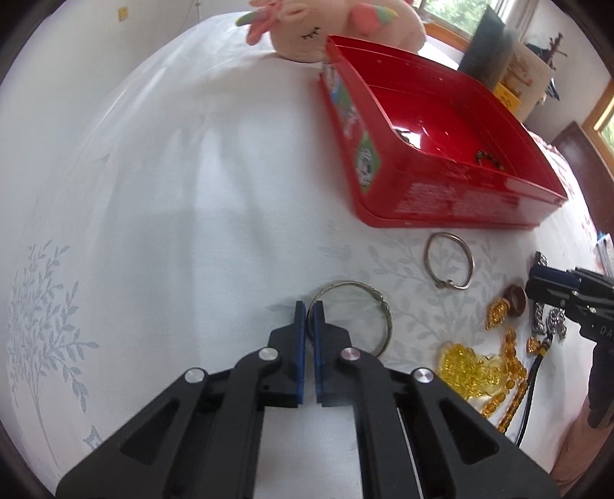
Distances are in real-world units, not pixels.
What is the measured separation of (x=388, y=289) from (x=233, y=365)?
0.324 feet

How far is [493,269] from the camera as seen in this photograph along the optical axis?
0.500 feet

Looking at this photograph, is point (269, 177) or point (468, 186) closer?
point (468, 186)

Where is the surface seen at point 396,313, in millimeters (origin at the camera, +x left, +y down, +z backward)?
(-52, 36, -130)

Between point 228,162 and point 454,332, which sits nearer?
point 454,332

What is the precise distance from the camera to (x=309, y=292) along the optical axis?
0.13 metres

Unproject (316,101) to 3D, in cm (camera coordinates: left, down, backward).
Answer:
(-0.9, -16.0, -21.3)

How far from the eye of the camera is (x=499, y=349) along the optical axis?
0.407 ft

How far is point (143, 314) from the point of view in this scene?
0.371ft

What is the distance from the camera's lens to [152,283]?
0.398 feet

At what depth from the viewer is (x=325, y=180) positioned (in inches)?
6.51

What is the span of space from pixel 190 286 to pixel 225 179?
80 millimetres

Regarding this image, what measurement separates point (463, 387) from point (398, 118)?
0.26 metres

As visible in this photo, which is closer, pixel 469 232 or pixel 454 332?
pixel 454 332

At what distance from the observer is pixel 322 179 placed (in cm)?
16.5

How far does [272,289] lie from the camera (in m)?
0.13

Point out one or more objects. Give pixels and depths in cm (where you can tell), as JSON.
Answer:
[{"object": "silver bangle", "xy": [368, 307]}, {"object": "white tablecloth", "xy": [172, 191], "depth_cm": 14.9}]

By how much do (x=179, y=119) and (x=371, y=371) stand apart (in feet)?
0.85
